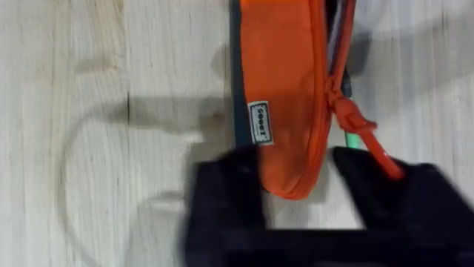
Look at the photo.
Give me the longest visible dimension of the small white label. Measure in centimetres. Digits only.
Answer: 3.4
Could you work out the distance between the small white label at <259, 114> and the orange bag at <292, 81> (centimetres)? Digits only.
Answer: 3.6
